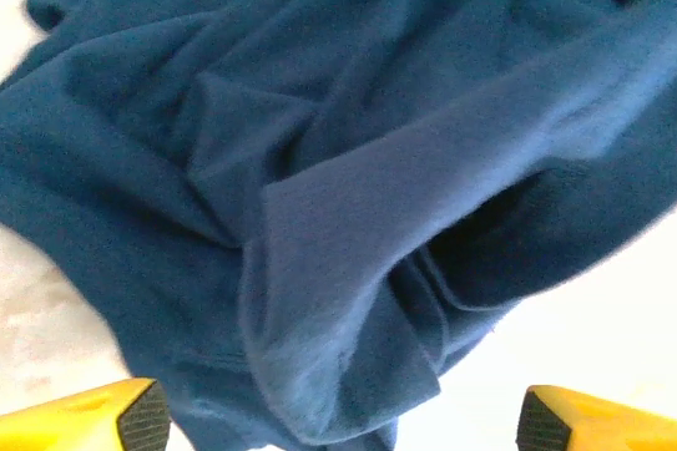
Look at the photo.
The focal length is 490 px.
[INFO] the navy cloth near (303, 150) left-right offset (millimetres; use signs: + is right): -18
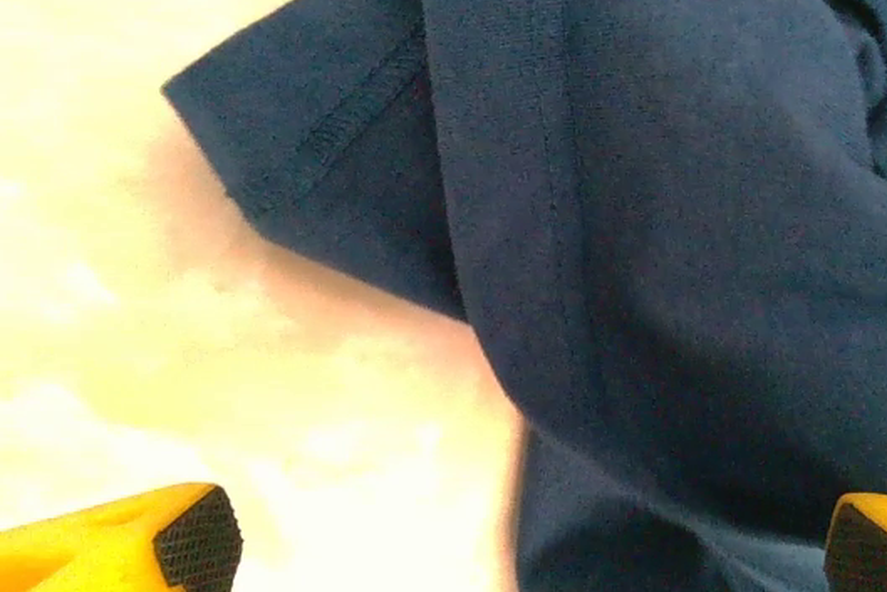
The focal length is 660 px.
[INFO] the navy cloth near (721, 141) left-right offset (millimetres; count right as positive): 30
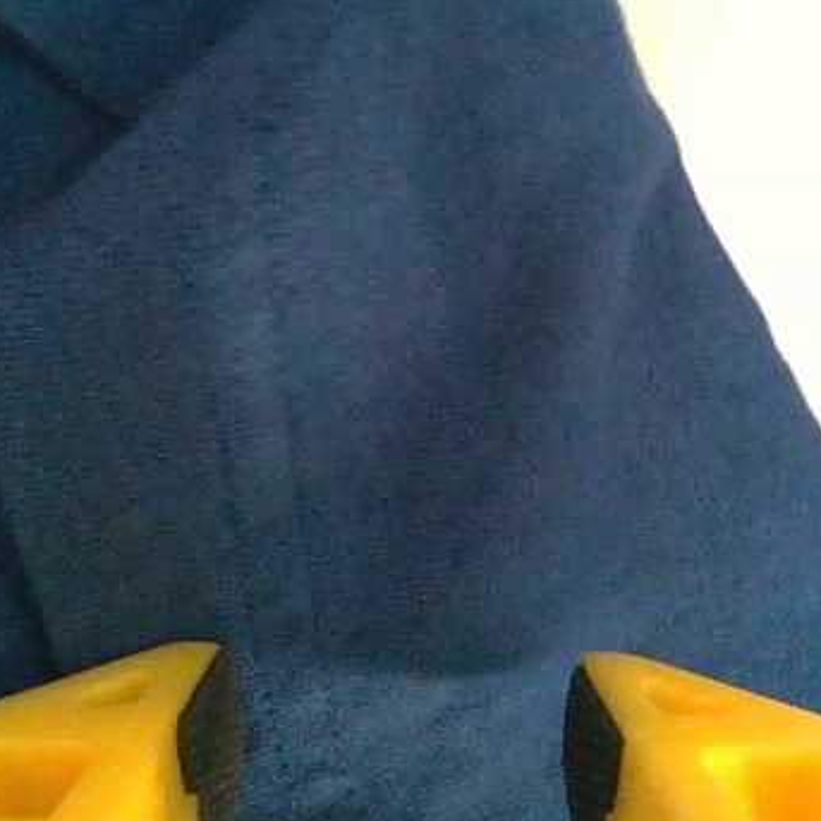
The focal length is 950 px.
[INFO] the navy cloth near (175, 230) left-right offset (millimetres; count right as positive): -20
